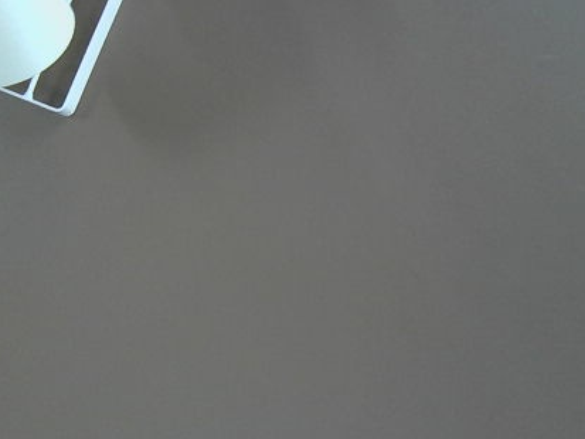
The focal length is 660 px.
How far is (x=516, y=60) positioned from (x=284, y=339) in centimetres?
21.4

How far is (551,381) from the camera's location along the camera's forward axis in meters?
0.376

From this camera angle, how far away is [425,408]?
377 millimetres

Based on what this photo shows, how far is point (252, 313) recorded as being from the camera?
0.382m

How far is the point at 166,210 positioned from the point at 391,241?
13.3 cm

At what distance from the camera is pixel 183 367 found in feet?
1.251

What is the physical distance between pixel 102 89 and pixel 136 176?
0.057 meters

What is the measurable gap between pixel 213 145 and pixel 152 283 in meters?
0.088

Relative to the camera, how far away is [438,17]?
39.0cm

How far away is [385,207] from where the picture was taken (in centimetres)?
38.3

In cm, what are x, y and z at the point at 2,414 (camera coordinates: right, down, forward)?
(-16.6, 11.2, 38.3)

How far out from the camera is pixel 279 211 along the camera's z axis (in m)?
0.385

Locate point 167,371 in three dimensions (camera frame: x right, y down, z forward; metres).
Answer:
(-0.071, 0.087, 0.382)

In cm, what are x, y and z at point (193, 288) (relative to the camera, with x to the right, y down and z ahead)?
(-5.7, 4.0, 38.4)

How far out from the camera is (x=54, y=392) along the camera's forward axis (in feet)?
1.257

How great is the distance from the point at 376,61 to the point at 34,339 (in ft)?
0.843

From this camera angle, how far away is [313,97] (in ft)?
1.274

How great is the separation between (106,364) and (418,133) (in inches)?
8.86
